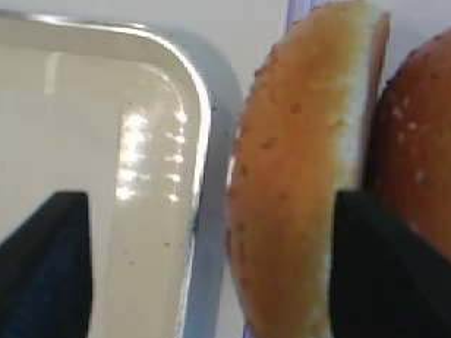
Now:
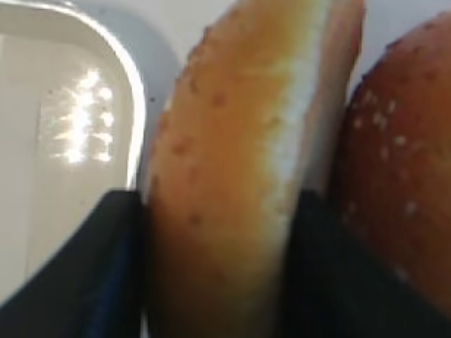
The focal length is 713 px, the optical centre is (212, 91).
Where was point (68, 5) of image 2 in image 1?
[145, 29]
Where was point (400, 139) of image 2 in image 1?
[412, 125]
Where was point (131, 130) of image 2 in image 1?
[198, 135]
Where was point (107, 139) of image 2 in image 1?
[179, 142]
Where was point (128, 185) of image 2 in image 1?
[195, 178]
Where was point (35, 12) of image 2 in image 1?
[118, 36]
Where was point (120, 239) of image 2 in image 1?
on the gripper
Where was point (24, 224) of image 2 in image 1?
[108, 214]
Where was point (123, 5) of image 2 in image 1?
[189, 29]
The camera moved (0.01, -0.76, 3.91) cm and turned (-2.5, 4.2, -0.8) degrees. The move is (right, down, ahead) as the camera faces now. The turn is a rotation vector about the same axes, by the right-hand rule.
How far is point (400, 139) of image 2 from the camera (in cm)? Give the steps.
In image 1: (412, 125)
Lens distortion: small
Without the rotation = (412, 125) rotated by (2.5, -4.2, 0.8) degrees = (356, 96)
Disparity in x = 356 - 400 = -44 px
Pixels from centre = 356 - 212 = 144 px
Depth = (focal length × move right - pixels from centre × move ahead) / disparity = (713 × 0.01 - 144 × 3.91) / (-44) = (7.13 - 563.04) / (-44) = -555.91 / (-44) = 12.6 cm
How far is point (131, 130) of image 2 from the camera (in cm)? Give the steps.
In image 1: (198, 135)
Lens distortion: small
Without the rotation = (198, 135) rotated by (2.5, -4.2, 0.8) degrees = (145, 103)
Disparity in y = 103 - 130 = -27 px
Pixels from centre = 103 - 91 = 12 px
Depth = (focal length × move down - pixels from centre × move ahead) / disparity = (713 × (-0.76) - 12 × 3.91) / (-27) = (-541.88 - 46.92) / (-27) = -588.8 / (-27) = 21.8 cm
